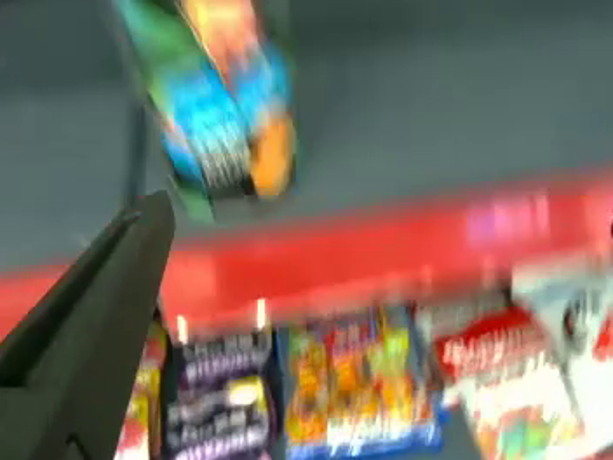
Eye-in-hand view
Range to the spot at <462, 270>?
0.268 metres

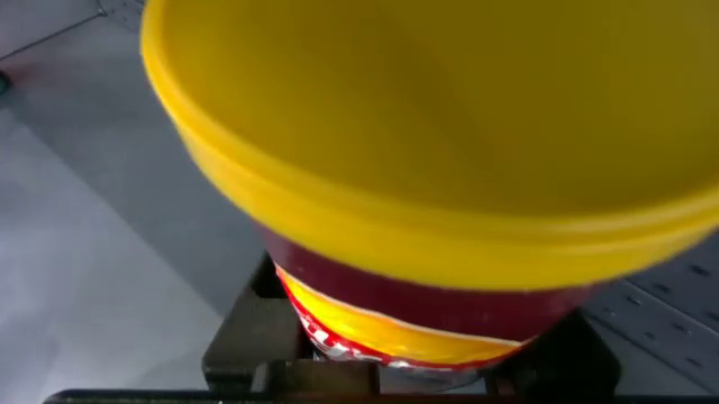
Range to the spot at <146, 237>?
0.279 metres

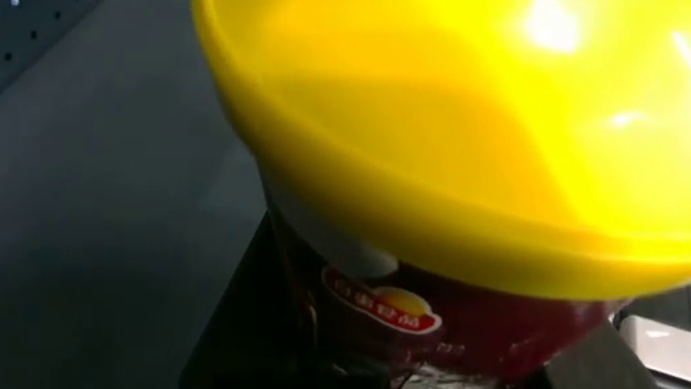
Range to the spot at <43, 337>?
0.214 metres

